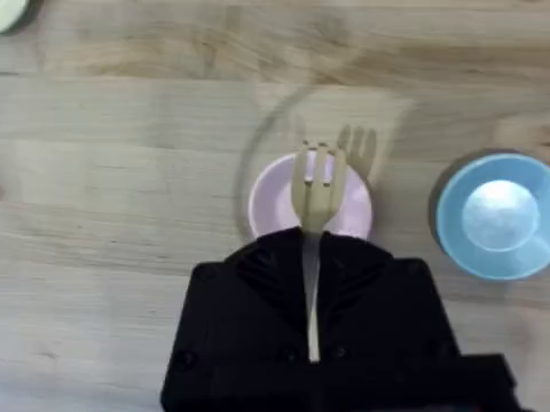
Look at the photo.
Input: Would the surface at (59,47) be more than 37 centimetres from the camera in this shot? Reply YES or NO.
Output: NO
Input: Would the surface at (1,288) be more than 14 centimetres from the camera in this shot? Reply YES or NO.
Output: YES
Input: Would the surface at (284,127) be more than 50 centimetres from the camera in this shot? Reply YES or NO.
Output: NO
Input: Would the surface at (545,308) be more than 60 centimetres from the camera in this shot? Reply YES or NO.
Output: NO
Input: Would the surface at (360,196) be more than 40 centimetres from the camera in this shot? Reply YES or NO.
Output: NO
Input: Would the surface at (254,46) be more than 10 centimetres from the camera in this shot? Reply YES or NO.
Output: YES
